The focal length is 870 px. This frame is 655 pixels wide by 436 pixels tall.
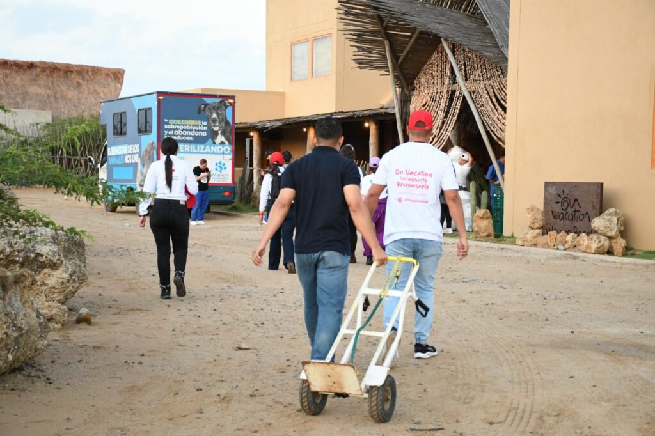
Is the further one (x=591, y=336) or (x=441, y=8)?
(x=441, y=8)

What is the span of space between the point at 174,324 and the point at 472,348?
2.64 metres

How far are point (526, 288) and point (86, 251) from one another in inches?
262

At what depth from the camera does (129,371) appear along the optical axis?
234 inches

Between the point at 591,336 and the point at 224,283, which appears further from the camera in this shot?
the point at 224,283

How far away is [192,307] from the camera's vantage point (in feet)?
28.3

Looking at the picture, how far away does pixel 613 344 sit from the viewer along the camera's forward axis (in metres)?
6.93

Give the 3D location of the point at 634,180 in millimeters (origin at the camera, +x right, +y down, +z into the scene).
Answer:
(4904, -598, 13953)

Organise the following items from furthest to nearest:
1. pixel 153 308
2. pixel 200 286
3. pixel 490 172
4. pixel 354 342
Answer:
pixel 490 172 → pixel 200 286 → pixel 153 308 → pixel 354 342

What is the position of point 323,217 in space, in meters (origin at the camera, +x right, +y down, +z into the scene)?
(-0.02, 0.00, 5.12)

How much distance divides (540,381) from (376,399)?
1.55 m

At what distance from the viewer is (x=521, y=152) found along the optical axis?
16156mm

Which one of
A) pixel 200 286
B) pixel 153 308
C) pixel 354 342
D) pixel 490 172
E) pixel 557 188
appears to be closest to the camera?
pixel 354 342

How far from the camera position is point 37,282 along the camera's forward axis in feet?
24.7

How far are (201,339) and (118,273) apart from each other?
4268mm

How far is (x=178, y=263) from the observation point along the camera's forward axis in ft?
30.1

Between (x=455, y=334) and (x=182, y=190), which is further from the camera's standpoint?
(x=182, y=190)

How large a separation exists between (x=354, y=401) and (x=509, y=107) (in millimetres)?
12068

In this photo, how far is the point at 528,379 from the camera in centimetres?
578

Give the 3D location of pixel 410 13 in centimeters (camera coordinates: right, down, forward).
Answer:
(172, -421, 1794)

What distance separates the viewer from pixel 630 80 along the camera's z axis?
13.9 m

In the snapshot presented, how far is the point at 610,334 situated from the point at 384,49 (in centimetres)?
1371

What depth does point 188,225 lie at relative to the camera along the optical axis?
30.0 feet
